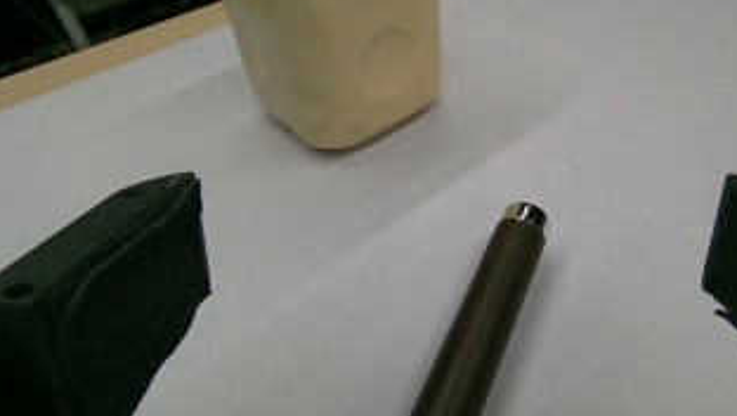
**Question:** Could you estimate how far the spot at pixel (409, 135) is from the camera in metres? Reply in plain English.
**Answer:** It's about 0.26 m away.

**Question:** Depth of the spot at pixel (407, 339) from the viewer in metres? Reply in plain English.
**Answer:** It's 0.18 m away.

**Question:** Do you think the spot at pixel (523, 81) or the spot at pixel (17, 235) is closer to the camera? Reply in plain English.
**Answer:** That's the spot at pixel (17, 235).

**Question:** Which is farther out, the spot at pixel (374, 128) or the spot at pixel (563, 221)? Reply in plain English.
**Answer:** I'd go with the spot at pixel (374, 128).

**Question:** Checking: how far is the spot at pixel (433, 211) from my camera right now in metres? Reply in plain English.
**Answer:** Its depth is about 0.22 m.

